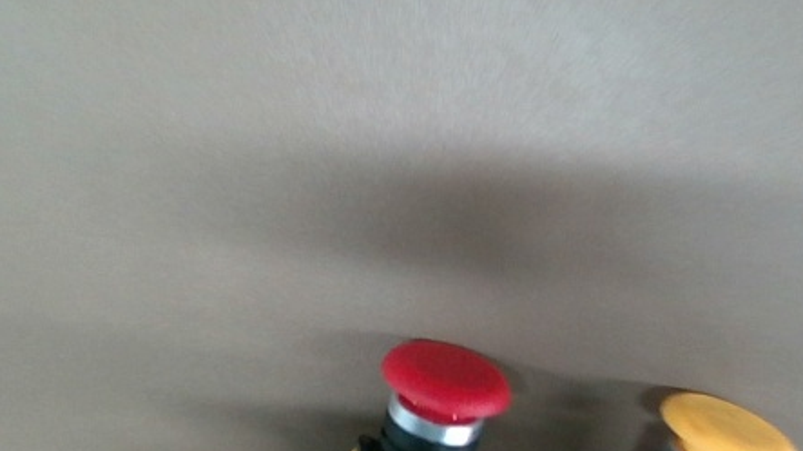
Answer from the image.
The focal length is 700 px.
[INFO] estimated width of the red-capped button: 3.8 centimetres.
